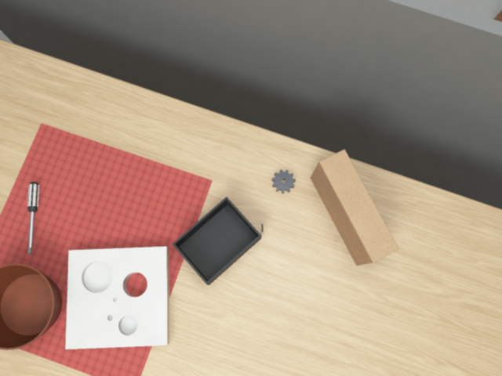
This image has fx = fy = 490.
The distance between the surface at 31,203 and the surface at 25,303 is 17 cm.
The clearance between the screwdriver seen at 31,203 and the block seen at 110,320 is 7 cm.
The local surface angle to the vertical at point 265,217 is 90 degrees.
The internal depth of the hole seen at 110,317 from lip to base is 1 cm.
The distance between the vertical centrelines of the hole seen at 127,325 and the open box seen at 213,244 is 20 cm.
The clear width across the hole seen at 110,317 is 1 cm.
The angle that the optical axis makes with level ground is 79 degrees.
